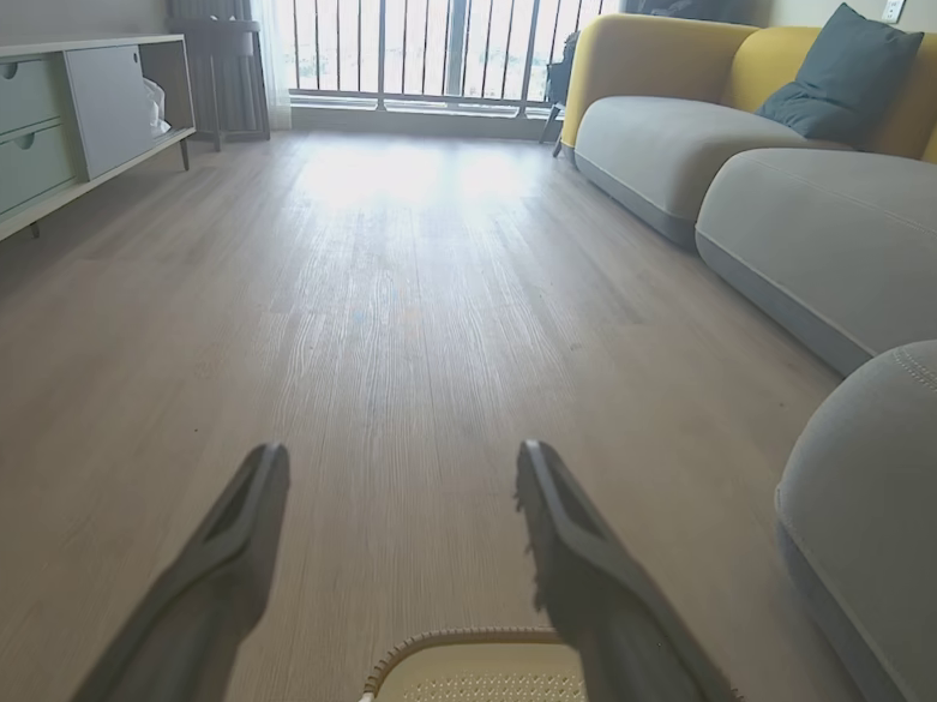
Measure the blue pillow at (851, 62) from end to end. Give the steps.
True size ≈ 33.8 cm
Edges: (806, 137), (877, 21)
Size in pixels = √((877 − 806)² + (137 − 21)²) = 136 px
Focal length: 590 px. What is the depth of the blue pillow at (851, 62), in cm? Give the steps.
Depth = focal length × true size / size in pixels = 590 × 33.8 / 136 = 146.6 cm
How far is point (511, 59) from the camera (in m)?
3.281
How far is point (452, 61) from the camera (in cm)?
326.9
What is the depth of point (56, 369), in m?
1.079
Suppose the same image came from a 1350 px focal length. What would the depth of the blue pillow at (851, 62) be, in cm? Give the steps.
Depth = focal length × true size / size in pixels = 1350 × 33.8 / 136 = 335.5 cm
